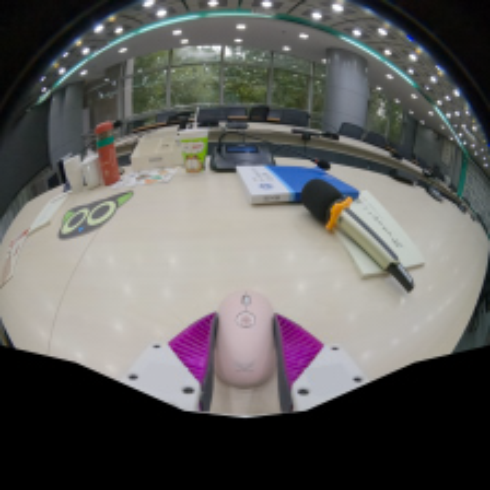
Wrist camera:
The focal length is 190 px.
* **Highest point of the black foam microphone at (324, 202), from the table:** 69 mm.
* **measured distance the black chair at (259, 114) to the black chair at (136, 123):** 3154 mm.
